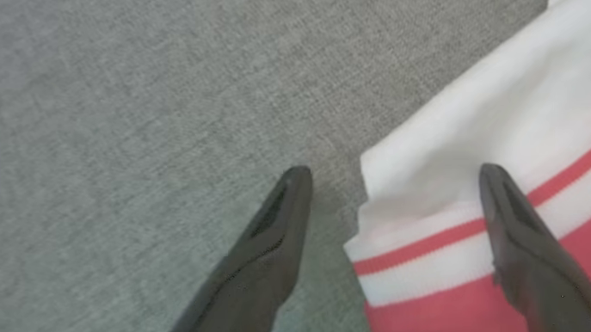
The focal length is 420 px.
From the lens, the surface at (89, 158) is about 12.3 centimetres away.
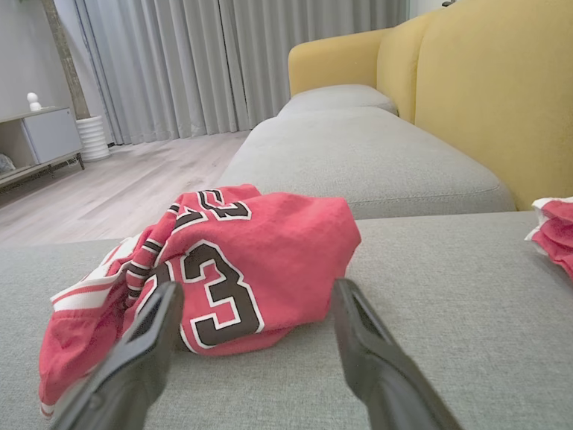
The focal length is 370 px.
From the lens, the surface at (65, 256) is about 43.3 centimetres away.
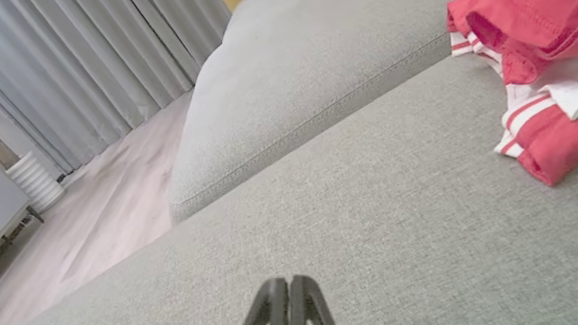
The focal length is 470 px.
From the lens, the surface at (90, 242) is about 202.6 centimetres away.
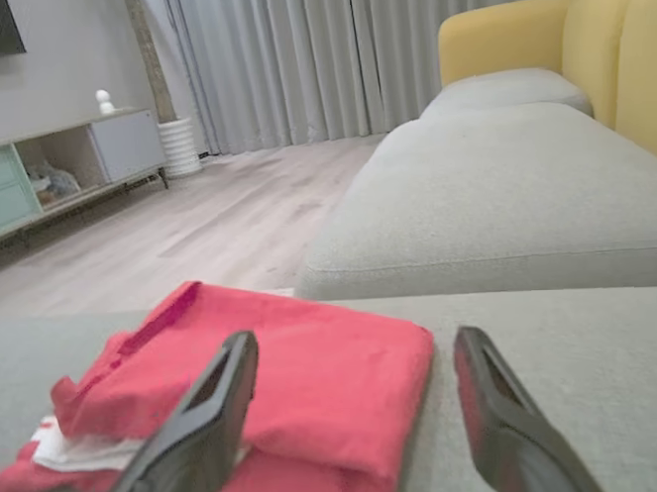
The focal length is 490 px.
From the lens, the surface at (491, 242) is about 57.1 centimetres away.
